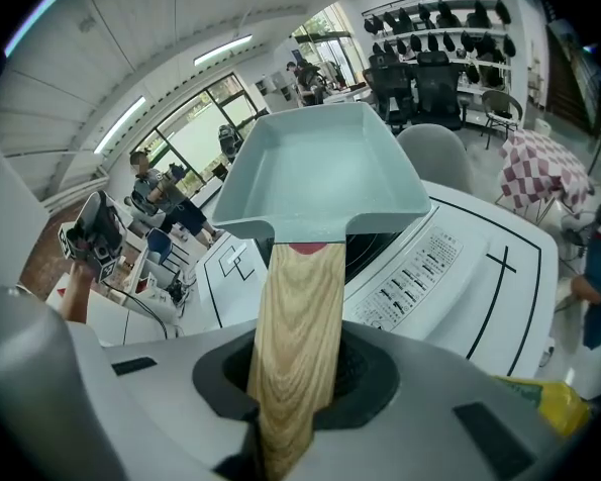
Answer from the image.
the spot at pixel <389, 257> vs the spot at pixel <256, 107> farther: The spot at pixel <256, 107>
depth gap the spot at pixel <215, 180> vs the spot at pixel <160, 298>: 2.14 m
the spot at pixel <238, 280>/the spot at pixel <249, 117> farther from lens: The spot at pixel <249, 117>
Euclidean the spot at pixel <256, 107>–the spot at pixel <244, 297>: 5.35 m
the spot at pixel <244, 297> z-depth: 0.33 m
the spot at pixel <160, 298> to the spot at pixel <215, 180> straight line: 3.36 m
